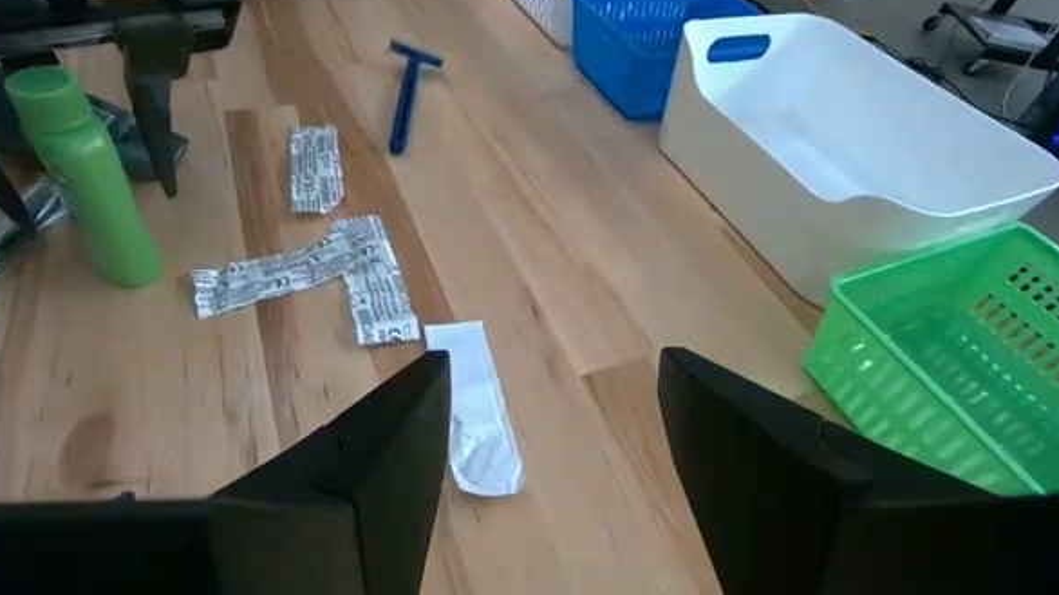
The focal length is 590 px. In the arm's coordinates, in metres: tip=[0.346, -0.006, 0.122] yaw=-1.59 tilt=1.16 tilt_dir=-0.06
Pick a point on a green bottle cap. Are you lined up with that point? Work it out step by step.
Green bottle cap: pixel (49, 98)
Where the gripper would land if lowered vertically: below the image
Gap right in the image ≈ -0.173 m
Gap up in the image ≈ 0.127 m
Image right, in the arm's axes = (cos(yaw), sin(yaw)) = (cos(-1.59), sin(-1.59)) = (-0.019, -1.000)
Image up, in the arm's axes = (-sin(yaw), cos(yaw)) = (1.000, -0.019)
Move = gap right × image right + gap up × image up = -0.173 × (-0.019, -1.000) + 0.127 × (1.000, -0.019) = (0.130, 0.171) m
Goal = tip + move = (0.346, -0.006) + (0.130, 0.171) = (0.476, 0.165) m
Distance to move = √(0.130² + 0.171²) = 0.215 m
Lined up (within 0.02 m)? 0.215 ≥ 0.02, so no
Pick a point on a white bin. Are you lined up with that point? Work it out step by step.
White bin: pixel (852, 167)
Where the gripper would land if lowered vertically: below the image
Gap right in the image ≈ 0.252 m
Gap up in the image ≈ 0.288 m
Image right, in the arm's axes = (cos(yaw), sin(yaw)) = (cos(-1.59), sin(-1.59)) = (-0.019, -1.000)
Image up, in the arm's axes = (-sin(yaw), cos(yaw)) = (1.000, -0.019)
Move = gap right × image right + gap up × image up = 0.252 × (-0.019, -1.000) + 0.288 × (1.000, -0.019) = (0.283, -0.257) m
Goal = tip + move = (0.346, -0.006) + (0.283, -0.257) = (0.629, -0.263) m
Distance to move = √(0.283² + (-0.257)²) = 0.382 m
Lined up (within 0.02 m)? 0.382 ≥ 0.02, so no
